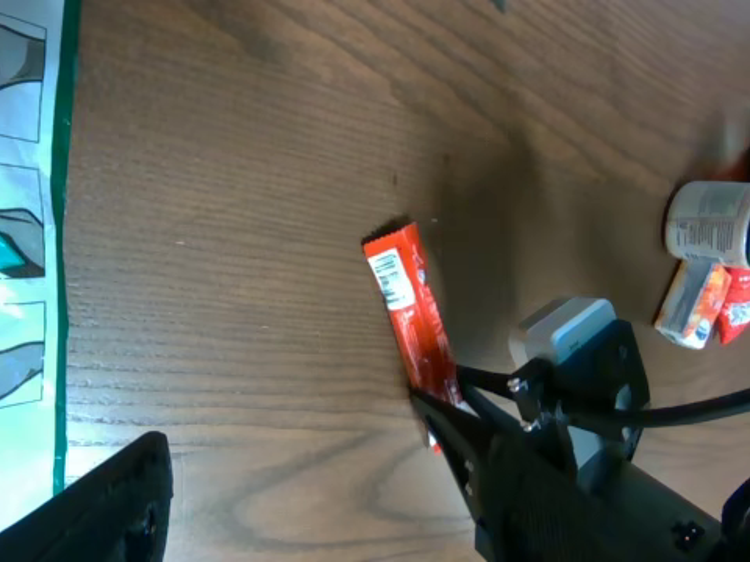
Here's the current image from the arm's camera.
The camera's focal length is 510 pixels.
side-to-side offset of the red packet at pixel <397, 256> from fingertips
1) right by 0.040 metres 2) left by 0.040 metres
1
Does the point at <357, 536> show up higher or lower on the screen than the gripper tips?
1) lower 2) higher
1
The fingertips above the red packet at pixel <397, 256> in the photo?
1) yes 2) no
2
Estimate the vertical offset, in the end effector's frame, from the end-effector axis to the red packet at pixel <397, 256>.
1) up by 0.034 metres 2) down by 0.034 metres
2
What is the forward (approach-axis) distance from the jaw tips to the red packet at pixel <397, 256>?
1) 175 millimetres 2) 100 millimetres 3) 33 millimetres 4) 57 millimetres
1
